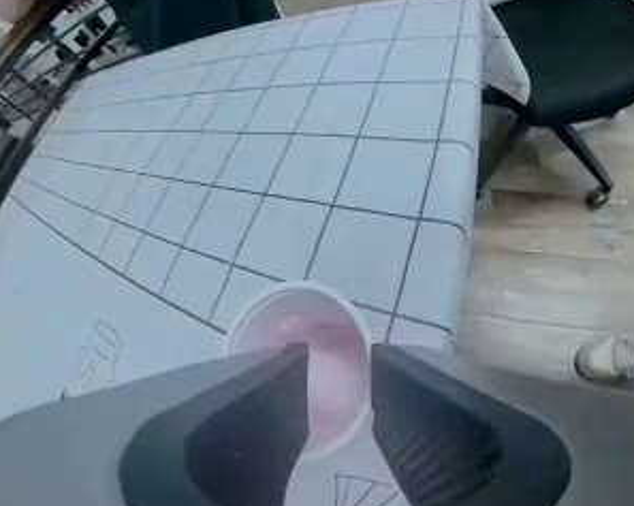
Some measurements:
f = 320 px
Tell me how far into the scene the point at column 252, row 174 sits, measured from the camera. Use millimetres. Estimated at 302 millimetres.
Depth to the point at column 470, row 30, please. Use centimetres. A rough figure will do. Estimated at 26 centimetres.
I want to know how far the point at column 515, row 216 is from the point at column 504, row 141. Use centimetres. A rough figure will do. 24 centimetres
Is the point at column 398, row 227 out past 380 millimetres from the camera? Nope
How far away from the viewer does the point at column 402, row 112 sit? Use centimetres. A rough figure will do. Looks like 26 centimetres.
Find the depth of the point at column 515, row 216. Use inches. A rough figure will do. It's 35 inches away.
